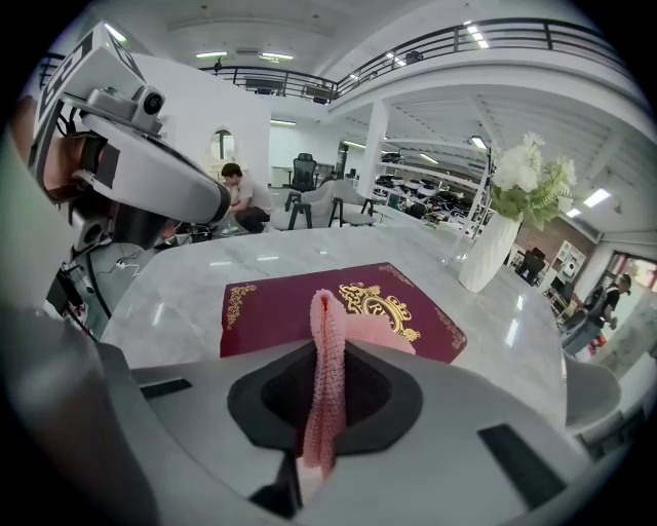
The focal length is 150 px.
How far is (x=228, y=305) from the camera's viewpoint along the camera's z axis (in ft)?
0.408

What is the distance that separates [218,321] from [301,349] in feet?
0.457

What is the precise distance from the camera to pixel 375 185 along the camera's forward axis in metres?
2.795

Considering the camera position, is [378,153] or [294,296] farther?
[378,153]

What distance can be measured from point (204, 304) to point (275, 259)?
13.9cm

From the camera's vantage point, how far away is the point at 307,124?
3.738 m

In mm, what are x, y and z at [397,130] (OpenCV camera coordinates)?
(1960, -3853, 3560)

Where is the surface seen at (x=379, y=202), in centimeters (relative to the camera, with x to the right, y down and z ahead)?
(113.8, -138.8, 346.1)

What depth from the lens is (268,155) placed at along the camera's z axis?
2.695m

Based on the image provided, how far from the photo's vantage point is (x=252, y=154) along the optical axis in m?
2.518

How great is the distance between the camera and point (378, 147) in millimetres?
2451

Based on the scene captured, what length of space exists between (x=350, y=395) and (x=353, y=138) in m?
6.081

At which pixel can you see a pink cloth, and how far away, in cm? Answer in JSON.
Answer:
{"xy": [324, 313], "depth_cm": 9.5}

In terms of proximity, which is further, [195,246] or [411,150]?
[411,150]

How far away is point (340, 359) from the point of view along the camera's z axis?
0.271ft

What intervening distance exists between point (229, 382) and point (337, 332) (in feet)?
0.207

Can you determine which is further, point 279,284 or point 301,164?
point 301,164

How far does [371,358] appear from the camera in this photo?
2.78 inches
